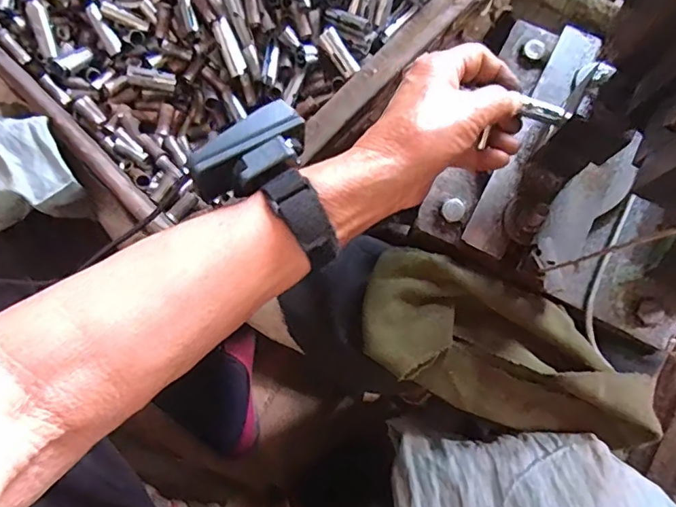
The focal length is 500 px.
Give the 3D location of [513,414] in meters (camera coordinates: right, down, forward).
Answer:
(0.139, 0.128, 0.386)

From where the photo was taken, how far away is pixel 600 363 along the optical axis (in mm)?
367

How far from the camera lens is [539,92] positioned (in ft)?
1.322

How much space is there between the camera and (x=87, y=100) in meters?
0.404

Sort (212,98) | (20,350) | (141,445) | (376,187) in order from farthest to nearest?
(141,445) → (212,98) → (376,187) → (20,350)

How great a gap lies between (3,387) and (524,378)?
32.4 cm

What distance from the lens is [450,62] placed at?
0.314 metres

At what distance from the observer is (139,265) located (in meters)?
0.257

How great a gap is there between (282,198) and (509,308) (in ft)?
0.670

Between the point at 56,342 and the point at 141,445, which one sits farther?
the point at 141,445

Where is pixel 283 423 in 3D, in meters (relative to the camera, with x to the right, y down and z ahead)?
(-0.086, 0.269, 0.782)

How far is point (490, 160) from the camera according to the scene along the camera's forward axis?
0.349m

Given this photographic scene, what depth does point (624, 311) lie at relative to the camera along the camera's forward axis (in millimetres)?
384

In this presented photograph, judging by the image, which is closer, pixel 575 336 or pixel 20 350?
pixel 20 350

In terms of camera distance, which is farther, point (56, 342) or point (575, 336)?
point (575, 336)

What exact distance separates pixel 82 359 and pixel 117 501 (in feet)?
0.717

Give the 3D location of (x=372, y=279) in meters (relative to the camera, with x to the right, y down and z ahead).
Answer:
(0.028, 0.021, 0.394)

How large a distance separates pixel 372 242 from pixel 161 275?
0.665 ft

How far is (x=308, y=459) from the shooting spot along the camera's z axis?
0.764 meters

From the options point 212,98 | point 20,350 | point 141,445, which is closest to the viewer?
point 20,350

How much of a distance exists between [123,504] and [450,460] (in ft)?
0.842

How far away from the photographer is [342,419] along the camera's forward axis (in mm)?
770

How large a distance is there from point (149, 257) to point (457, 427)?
28.2 centimetres
